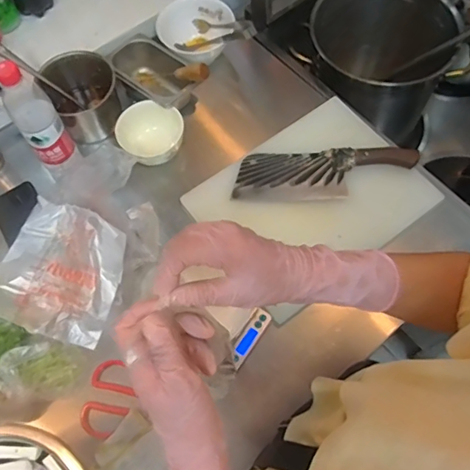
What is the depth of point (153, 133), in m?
0.785
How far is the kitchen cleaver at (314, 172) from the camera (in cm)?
78.4
